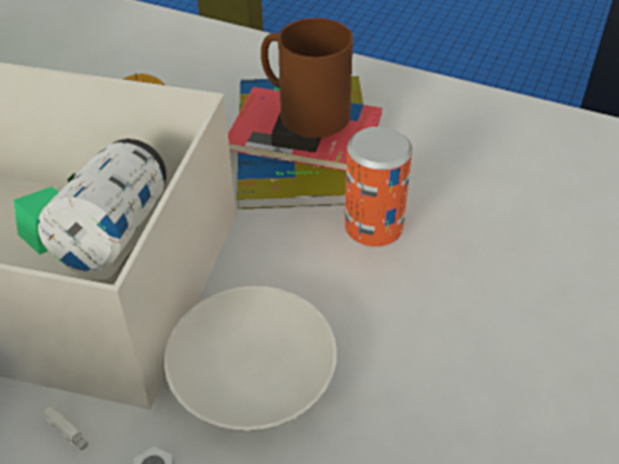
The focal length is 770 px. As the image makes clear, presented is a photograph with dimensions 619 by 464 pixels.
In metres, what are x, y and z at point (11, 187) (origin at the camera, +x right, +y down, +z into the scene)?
(-0.355, -0.054, 0.913)

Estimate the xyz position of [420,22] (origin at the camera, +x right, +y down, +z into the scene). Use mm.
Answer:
(378, -712, 2597)

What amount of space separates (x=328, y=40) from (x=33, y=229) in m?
0.400

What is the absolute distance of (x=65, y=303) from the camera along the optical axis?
614 mm

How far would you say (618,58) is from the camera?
6.099 feet

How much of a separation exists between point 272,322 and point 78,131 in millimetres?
307

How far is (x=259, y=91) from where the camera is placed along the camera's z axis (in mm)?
1001

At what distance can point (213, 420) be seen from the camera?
0.667 metres

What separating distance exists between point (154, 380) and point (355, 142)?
304 mm

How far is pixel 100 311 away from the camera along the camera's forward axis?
610mm

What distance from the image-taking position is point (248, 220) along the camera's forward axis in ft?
2.875

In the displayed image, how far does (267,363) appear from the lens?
73.7 cm

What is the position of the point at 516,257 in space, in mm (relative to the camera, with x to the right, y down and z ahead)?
(223, 27, 835)

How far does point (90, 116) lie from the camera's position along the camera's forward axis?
81.9cm

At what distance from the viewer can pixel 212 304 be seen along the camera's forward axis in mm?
746
